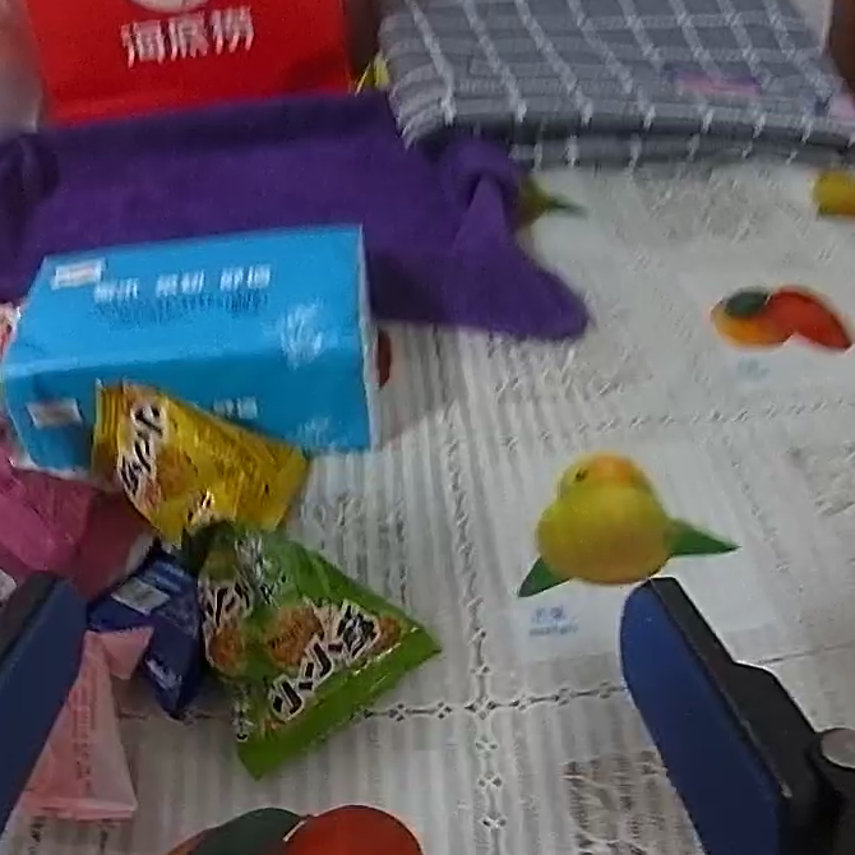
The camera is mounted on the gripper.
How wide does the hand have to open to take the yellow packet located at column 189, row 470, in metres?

It measures about 0.050 metres.

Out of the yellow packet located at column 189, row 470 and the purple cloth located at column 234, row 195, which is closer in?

Pretty sure it's the yellow packet.

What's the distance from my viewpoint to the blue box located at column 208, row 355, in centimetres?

It's 29.8 centimetres away.

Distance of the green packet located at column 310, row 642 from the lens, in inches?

Maybe 8.6 inches.

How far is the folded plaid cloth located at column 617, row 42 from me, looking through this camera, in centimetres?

That's 52.0 centimetres.

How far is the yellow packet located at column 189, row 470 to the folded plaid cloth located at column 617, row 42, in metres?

I'd say 0.446 metres.

